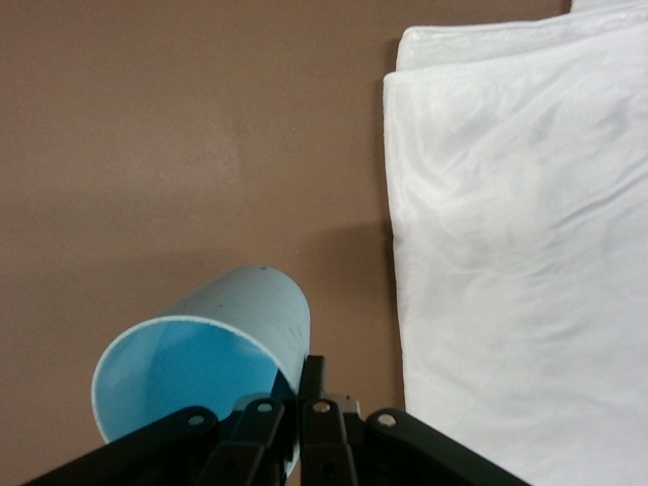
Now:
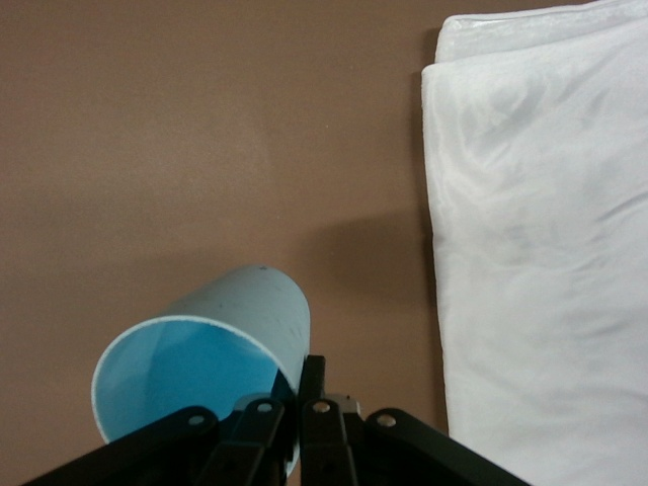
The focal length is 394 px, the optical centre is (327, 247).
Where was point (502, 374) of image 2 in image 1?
[460, 375]
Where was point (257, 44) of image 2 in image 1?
[228, 48]
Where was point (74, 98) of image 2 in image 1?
[52, 95]
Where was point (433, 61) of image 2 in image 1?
[394, 69]
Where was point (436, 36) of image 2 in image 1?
[397, 46]
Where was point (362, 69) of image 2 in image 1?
[328, 75]
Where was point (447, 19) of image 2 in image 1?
[406, 30]
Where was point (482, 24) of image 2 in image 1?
[440, 36]
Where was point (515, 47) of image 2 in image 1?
[473, 58]
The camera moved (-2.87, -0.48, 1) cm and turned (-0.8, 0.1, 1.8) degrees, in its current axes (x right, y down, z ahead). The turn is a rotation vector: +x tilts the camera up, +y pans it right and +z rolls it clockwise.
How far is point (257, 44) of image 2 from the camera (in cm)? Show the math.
Same point in image 1: (228, 48)
Lens distortion: small
Without the rotation = (228, 48) rotated by (0.8, -0.1, -1.8) degrees = (220, 44)
Parallax in x = 220 - 257 = -37 px
Pixels from centre = 220 - 327 = -107 px
Depth = (focal length · move right - pixels from centre · move ahead) / parallax = (394 · (-2.87) - (-107) · 1) / (-37) = (-1130.78 - (-107)) / (-37) = -1023.78 / (-37) = 27.7 cm
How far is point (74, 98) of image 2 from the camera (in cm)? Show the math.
Same point in image 1: (52, 95)
Lens distortion: small
Without the rotation = (52, 95) rotated by (0.8, -0.1, -1.8) degrees = (45, 97)
Parallax in x = 45 - 74 = -29 px
Pixels from centre = 45 - 327 = -282 px
Depth = (focal length · move right - pixels from centre · move ahead) / parallax = (394 · (-2.87) - (-282) · 1) / (-29) = (-1130.78 - (-282)) / (-29) = -848.78 / (-29) = 29.3 cm
